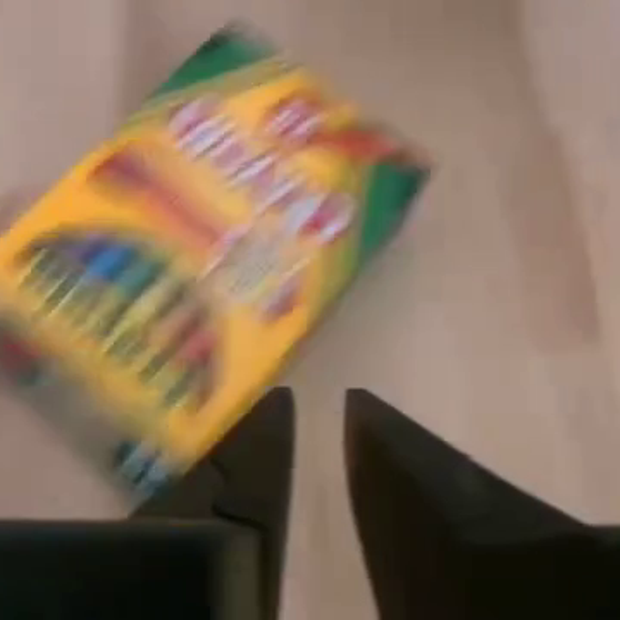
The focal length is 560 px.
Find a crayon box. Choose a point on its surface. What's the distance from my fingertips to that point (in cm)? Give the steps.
Where the fingertips would meet: at (328, 409), depth ≈ 10.9 cm
Crayon box: at (193, 241), depth ≈ 13.7 cm
Forward = object depth - fingertip depth = 13.7 - 10.9 = 2.8 cm
Right of the fingertips ≈ -3.0 cm
Down from the fingertips ≈ -3.6 cm
Total distance = sqrt(forward^2 + right^2 + down^2) = sqrt(2.8^2 + (-3.0)^2 + (-3.6)^2) = 5.5 cm
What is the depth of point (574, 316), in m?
0.163
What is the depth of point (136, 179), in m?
0.140
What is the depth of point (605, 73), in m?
0.189
